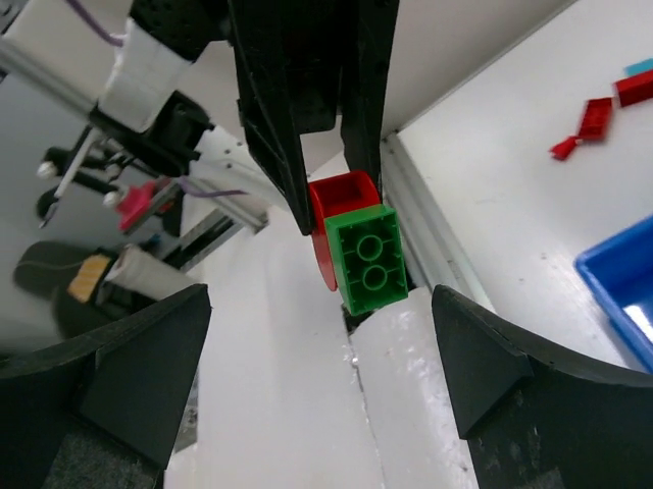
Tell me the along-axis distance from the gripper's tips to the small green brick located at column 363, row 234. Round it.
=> ~4 cm
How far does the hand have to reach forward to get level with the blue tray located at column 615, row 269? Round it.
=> ~16 cm
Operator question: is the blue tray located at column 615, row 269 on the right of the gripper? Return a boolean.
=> True
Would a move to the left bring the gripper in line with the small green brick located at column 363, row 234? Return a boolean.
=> False
